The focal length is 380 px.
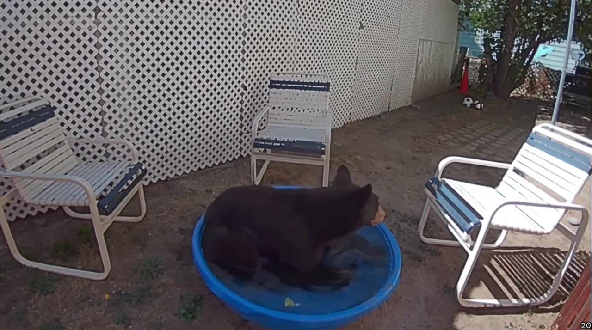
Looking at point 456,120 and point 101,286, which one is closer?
point 101,286

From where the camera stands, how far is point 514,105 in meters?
11.1

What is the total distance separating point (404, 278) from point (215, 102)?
8.79 feet

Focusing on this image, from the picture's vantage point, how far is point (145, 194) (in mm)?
3688

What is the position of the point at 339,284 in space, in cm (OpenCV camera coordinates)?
(26, 72, 232)

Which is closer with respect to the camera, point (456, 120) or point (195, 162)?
point (195, 162)

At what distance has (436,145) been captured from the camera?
621 cm

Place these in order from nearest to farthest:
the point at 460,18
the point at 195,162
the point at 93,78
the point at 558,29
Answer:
1. the point at 93,78
2. the point at 195,162
3. the point at 558,29
4. the point at 460,18

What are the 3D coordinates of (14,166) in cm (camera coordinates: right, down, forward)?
(-176, 1, 240)

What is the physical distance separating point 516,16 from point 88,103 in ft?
36.7

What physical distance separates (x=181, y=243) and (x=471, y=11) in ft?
40.5

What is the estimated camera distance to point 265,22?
4.54m

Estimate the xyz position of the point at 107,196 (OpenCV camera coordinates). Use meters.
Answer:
(-1.19, 0.20, 2.43)

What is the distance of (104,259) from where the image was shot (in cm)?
243

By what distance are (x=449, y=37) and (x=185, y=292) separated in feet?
37.8

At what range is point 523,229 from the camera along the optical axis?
2.52 metres

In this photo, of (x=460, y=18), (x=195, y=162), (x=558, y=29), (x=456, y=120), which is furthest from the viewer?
(x=460, y=18)

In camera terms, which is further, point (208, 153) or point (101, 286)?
point (208, 153)

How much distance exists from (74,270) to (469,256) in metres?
2.54

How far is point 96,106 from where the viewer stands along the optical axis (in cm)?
339

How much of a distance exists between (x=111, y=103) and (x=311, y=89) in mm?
2136

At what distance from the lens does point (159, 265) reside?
2.65 metres

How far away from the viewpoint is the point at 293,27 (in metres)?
4.92
